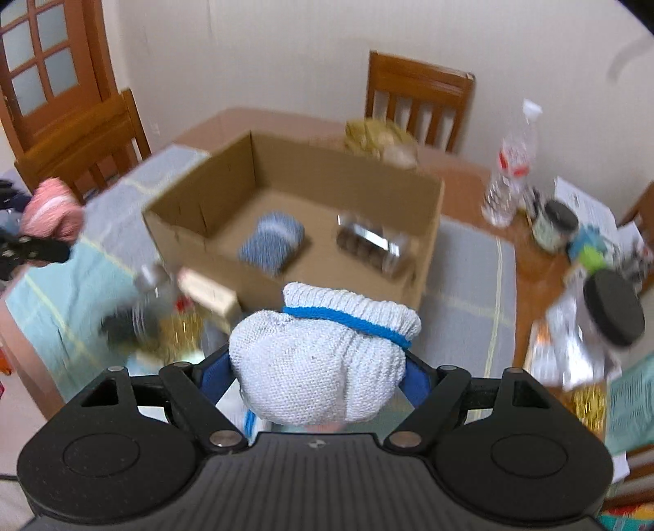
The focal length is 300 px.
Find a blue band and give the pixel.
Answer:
(347, 320)

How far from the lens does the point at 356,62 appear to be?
37.63 inches

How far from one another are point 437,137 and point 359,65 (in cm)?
42.1

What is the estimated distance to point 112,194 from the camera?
19.28 inches

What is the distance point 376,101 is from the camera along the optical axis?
1.01 meters

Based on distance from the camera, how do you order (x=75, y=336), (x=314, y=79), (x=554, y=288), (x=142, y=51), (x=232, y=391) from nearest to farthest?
(x=232, y=391) → (x=75, y=336) → (x=554, y=288) → (x=314, y=79) → (x=142, y=51)

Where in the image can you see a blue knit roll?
(272, 241)

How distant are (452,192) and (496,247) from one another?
0.15m

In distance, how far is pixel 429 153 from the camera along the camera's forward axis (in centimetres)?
60.5

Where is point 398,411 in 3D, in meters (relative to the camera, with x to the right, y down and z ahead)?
(0.082, 0.130, 0.274)

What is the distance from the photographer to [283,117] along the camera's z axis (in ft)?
2.29

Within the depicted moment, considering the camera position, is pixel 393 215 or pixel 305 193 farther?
pixel 305 193

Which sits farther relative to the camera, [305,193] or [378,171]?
[305,193]

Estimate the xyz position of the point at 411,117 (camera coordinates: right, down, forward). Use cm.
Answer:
(36.5, -62.6, 100.8)

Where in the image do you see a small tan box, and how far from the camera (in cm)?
(209, 288), 31.1 cm

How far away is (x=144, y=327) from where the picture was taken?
28.0cm

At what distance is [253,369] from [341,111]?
1.29 metres

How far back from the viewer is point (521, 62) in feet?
2.19

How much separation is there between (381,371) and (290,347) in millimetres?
34

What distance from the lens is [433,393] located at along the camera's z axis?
7.7cm
